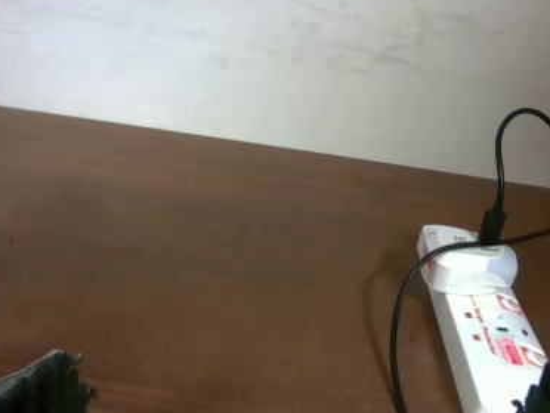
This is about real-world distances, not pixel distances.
> The point at (14, 104) and the point at (450, 301): distance? Tell me briefly.
I'd say 570 mm.
> Is the point at (450, 301) less than 800 mm away from where the picture was taken?
yes
> From where the camera sits, does the point at (253, 182) lie nearer than the point at (527, 157)?
yes
